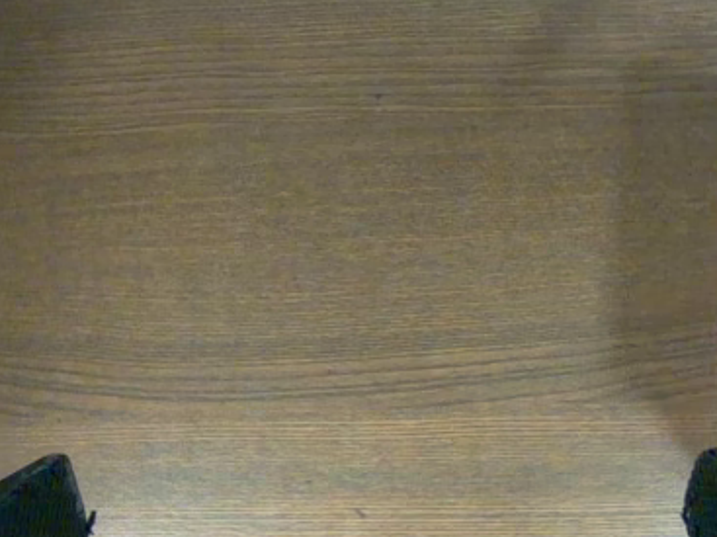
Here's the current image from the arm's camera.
[INFO] camera-to-spot at pixel <528, 288> distance (millimetres): 360
[INFO] the spot at pixel <495, 524> depth estimate (millimetres): 351
[INFO] the spot at pixel <92, 297> depth estimate (millimetres): 388
[INFO] distance camera to the spot at pixel <674, 176> (millimetres): 355
[INFO] the spot at pixel <47, 375> z distance from camera (millimetres): 387
[INFO] depth reading for the spot at pixel <108, 418> (millimetres): 380
[INFO] the spot at pixel <419, 459> range from camera (millimetres): 359
